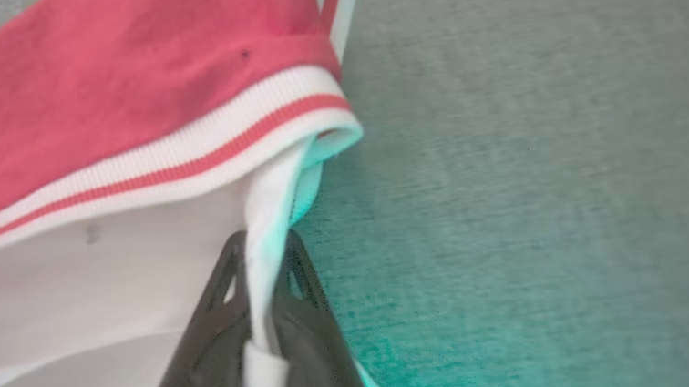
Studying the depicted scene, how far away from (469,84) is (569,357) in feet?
0.223

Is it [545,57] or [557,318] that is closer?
[557,318]

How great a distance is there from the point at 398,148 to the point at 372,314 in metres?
0.041

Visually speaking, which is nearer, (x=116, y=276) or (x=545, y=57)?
(x=116, y=276)

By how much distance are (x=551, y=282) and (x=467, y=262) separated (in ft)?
0.059

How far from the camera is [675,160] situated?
11.9 centimetres

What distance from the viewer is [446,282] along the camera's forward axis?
10.6cm

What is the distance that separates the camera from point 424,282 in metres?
0.106

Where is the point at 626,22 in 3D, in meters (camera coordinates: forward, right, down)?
(0.134, 0.074, -0.045)

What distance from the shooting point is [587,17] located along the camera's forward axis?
134 mm

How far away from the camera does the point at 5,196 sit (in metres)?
0.092

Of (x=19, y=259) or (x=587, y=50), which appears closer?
(x=19, y=259)

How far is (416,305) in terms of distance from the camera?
0.341ft

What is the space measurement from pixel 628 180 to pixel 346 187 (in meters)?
0.065

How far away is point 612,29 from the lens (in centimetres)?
13.3

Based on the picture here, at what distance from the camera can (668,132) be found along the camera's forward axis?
12.2cm

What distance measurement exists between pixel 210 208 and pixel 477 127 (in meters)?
0.069

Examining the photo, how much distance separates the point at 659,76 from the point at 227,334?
0.124 m

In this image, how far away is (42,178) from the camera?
0.305 feet

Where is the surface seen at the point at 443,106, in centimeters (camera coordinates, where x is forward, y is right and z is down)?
(12.2, 2.4, -2.2)

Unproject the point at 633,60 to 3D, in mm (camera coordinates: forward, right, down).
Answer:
(129, 73, -34)
